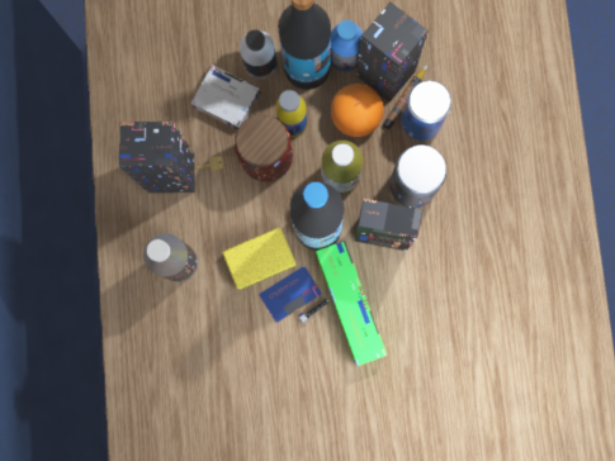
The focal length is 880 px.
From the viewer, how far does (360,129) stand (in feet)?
4.489

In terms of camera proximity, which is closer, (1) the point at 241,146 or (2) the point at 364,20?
(1) the point at 241,146

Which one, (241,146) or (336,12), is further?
(336,12)

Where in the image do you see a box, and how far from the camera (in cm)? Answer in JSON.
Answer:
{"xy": [391, 51], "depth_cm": 124.7}

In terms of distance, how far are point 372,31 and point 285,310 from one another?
0.453m

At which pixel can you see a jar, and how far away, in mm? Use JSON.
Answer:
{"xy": [264, 148], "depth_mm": 1306}

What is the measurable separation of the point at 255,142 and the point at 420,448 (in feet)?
1.752

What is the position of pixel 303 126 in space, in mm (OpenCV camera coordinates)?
(-6, -165, 1388)

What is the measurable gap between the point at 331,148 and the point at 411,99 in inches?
5.56

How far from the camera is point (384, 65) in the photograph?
1.289 m

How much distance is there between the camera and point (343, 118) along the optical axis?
136.3 centimetres

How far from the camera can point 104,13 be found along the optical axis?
57.62 inches

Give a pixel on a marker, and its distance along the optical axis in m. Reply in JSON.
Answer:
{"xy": [401, 101], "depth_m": 1.417}

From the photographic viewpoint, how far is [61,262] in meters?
1.865

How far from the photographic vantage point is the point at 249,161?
130.4 cm

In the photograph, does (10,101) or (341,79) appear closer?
(341,79)

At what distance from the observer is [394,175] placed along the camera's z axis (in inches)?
51.42

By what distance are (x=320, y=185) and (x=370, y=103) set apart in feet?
0.970

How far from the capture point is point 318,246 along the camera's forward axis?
1.345m

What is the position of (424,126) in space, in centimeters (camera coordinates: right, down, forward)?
(17.7, -15.9, 132.8)
